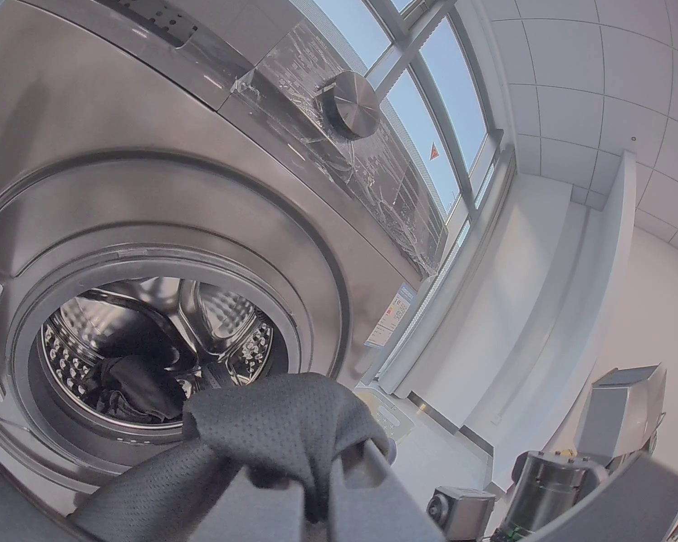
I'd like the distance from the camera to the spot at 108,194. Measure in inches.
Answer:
4.2in
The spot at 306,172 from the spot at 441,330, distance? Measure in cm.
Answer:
234.9cm
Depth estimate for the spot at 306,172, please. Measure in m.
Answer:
0.186m
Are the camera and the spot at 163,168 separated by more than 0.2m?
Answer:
No
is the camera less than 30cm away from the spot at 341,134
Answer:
Yes
